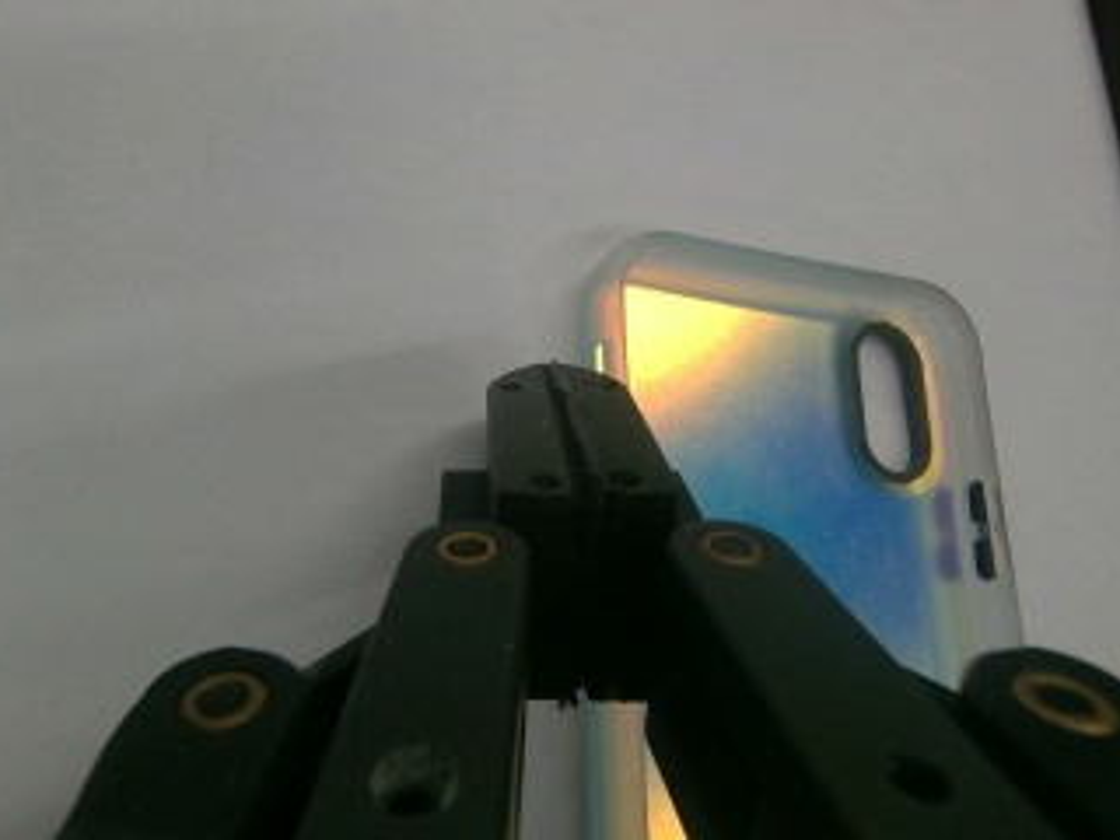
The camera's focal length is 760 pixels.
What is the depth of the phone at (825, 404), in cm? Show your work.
Real size: about 9.2 cm
Opposite edges: (617, 249), (1007, 540)
Apparent size = sqrt((1007 - 617)^2 + (540 - 249)^2) = 487 px
Distance from the camera = focal length * real size / apparent size = 760 * 9.2 / 487 = 14.4 cm
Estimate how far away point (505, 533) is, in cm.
7.7
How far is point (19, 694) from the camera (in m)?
0.089
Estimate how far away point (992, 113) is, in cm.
17.5
